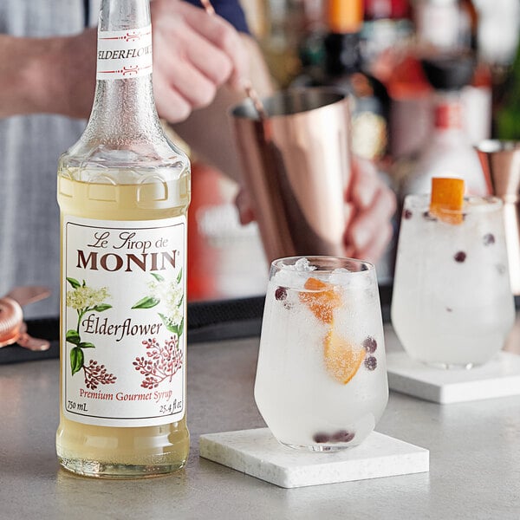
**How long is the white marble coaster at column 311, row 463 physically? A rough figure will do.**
It measures roughly 13 cm.

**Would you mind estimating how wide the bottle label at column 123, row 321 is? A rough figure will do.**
7 cm

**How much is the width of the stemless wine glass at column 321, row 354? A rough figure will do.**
I'd put it at 7 cm.

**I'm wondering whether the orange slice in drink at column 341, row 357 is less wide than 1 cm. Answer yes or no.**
No

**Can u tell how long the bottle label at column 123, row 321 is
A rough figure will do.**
close to 12 cm

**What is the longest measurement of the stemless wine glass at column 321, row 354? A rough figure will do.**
About 11 cm.

